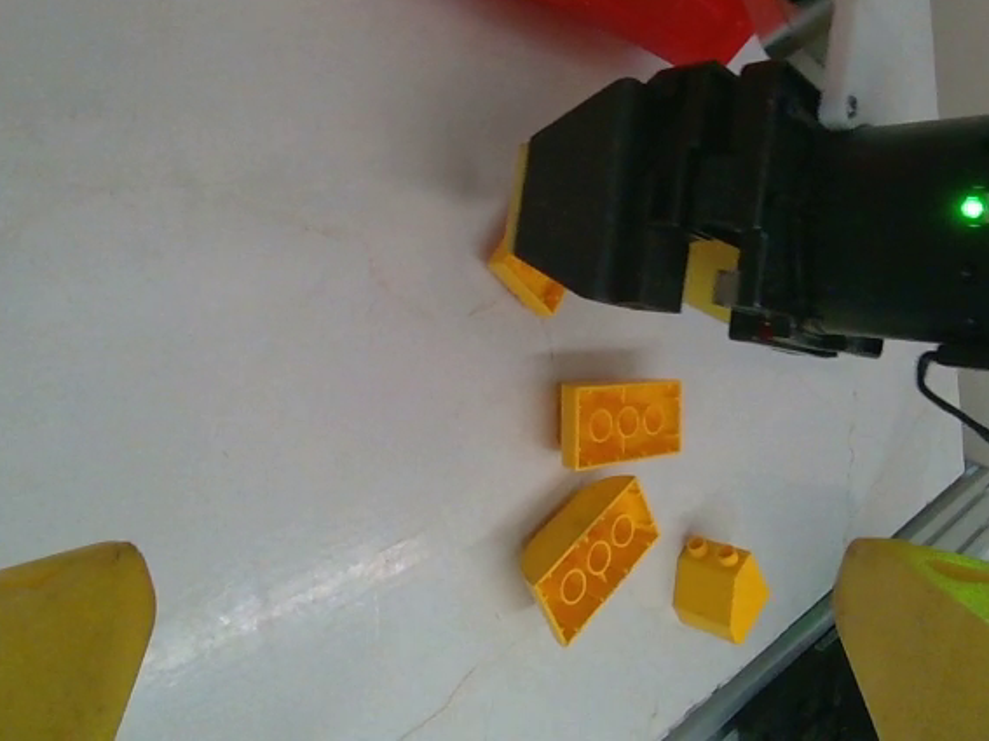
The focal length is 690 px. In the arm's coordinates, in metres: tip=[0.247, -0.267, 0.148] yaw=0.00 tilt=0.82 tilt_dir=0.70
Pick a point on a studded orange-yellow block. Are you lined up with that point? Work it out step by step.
Studded orange-yellow block: pixel (613, 422)
Going straight down, the gripper lands at: (199, 462)
Gap right in the picture: about 0.151 m
Gap up in the picture: about 0.001 m
Picture right, in the arm's axes = (cos(yaw), sin(yaw)) = (cos(0.00), sin(0.00)) = (1.000, 0.000)
Picture up, in the arm's axes = (-sin(yaw), cos(yaw)) = (0.000, 1.000)
Move = gap right * picture right + gap up * picture up = 0.151 * (1.000, 0.000) + 0.001 * (0.000, 1.000) = (0.151, 0.001) m
Goal = tip + move = (0.247, -0.267) + (0.151, 0.001) = (0.398, -0.266) m
Length of the move = sqrt(0.151^2 + 0.001^2) = 0.151 m
Lined up (within 0.02 m)? 0.151 >= 0.02, so no
